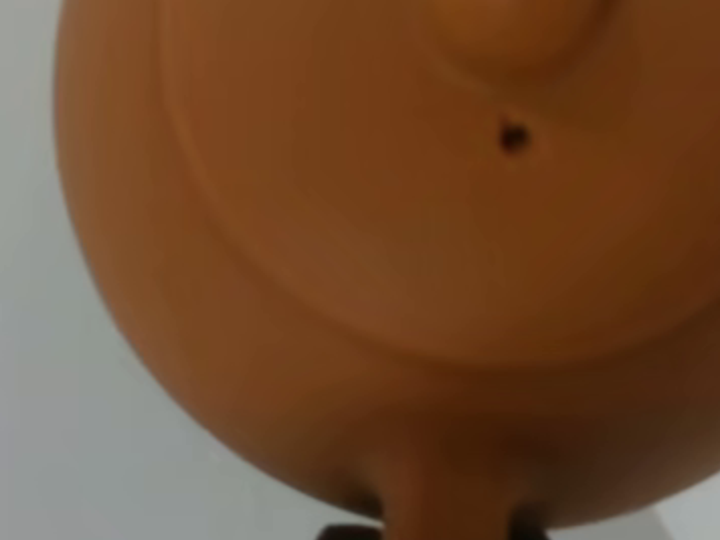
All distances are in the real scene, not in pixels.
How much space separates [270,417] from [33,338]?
271 millimetres

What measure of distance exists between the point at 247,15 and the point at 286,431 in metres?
0.03

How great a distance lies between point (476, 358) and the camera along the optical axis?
9.0 centimetres

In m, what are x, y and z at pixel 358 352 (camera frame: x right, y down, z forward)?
(0.000, 0.006, 0.091)

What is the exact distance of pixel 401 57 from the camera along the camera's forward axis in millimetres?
92

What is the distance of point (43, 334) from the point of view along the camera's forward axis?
1.168 ft

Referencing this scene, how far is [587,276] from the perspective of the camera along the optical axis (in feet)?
0.29

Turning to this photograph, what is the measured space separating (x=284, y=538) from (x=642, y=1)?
0.29m

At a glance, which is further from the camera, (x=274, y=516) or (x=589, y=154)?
(x=274, y=516)

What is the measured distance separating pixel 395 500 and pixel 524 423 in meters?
0.01

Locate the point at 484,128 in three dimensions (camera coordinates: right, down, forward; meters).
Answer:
(0.009, -0.011, 0.091)

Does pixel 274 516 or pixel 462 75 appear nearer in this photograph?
pixel 462 75

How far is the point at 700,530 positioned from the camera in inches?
11.95

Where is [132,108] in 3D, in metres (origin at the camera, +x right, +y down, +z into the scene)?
(-0.018, -0.013, 0.097)

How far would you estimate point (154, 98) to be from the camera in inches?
3.76

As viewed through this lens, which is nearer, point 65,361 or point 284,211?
point 284,211

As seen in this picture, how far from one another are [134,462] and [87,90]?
0.27 m

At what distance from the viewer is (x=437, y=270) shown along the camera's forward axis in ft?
0.29

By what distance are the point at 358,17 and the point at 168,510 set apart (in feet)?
0.96

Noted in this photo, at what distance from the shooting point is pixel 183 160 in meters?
0.09

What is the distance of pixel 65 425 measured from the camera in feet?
1.18
